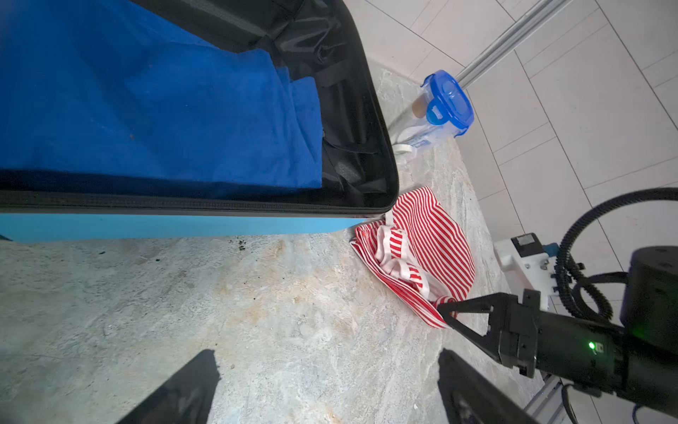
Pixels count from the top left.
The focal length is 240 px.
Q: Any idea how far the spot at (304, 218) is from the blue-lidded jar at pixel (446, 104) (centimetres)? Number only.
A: 24.9
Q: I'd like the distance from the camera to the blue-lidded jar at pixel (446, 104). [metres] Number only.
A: 0.310
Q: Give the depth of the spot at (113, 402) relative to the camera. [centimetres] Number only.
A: 17.5
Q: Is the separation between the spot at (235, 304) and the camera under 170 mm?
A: no
